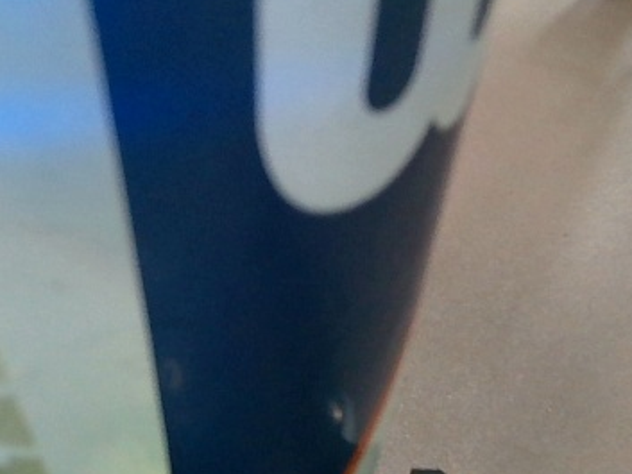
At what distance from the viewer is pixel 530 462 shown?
21.8cm

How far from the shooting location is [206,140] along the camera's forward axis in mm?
64

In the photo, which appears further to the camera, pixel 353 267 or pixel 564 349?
pixel 564 349

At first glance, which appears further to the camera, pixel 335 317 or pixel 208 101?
pixel 335 317

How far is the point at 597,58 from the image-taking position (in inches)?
16.21

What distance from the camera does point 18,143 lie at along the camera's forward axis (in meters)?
0.06

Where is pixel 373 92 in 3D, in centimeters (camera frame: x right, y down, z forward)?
(0.6, -1.6, 7.8)

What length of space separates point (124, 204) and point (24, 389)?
0.02 m

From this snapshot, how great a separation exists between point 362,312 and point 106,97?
12.7 cm

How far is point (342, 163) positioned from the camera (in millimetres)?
78

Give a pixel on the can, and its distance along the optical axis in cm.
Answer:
(119, 208), 6.4 cm

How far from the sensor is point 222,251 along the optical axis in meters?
0.07

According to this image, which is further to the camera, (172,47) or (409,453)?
(409,453)

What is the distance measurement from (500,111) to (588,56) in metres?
0.09

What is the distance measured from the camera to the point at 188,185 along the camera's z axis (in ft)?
0.21

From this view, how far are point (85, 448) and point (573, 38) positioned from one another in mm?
420

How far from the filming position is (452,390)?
236 mm

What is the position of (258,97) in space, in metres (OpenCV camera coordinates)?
(-0.006, -0.013, 0.066)
